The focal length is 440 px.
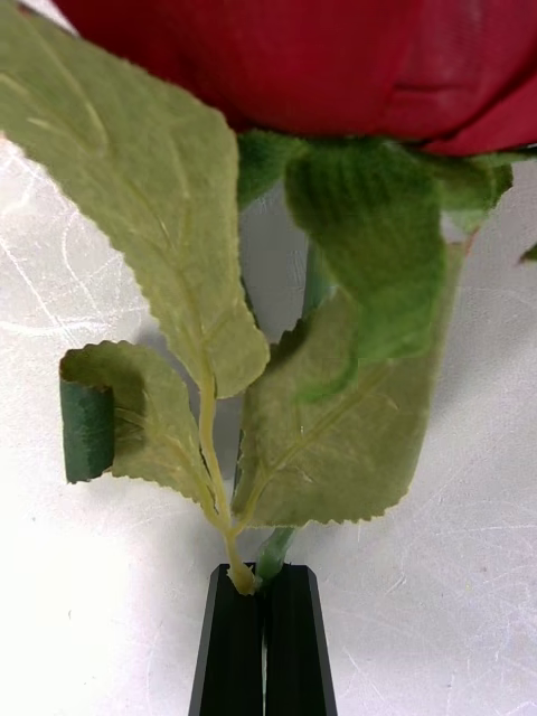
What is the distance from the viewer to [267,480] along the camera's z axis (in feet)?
0.27

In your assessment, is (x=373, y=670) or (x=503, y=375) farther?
(x=373, y=670)

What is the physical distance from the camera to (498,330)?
0.294ft

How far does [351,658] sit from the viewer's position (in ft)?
0.37

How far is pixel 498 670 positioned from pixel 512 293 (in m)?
0.10

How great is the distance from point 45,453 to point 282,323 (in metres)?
0.06

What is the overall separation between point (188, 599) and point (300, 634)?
1.50 inches

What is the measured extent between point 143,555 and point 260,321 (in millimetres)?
64

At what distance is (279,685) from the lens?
0.241 feet

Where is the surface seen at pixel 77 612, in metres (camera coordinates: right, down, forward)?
(-0.048, 0.064, 0.110)

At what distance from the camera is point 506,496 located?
100 millimetres

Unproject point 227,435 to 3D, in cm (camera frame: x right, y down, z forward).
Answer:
(-0.8, 1.7, 9.7)

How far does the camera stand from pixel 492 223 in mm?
83

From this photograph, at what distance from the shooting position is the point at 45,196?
0.270 feet

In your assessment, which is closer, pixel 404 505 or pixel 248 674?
pixel 248 674

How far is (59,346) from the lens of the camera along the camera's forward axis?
0.09 m

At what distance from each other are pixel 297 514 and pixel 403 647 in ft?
0.20

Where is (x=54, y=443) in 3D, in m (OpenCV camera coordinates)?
(-0.047, 0.019, 0.097)

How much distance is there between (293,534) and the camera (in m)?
0.10

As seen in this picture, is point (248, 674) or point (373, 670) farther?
point (373, 670)

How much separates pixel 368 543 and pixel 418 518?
0.043ft
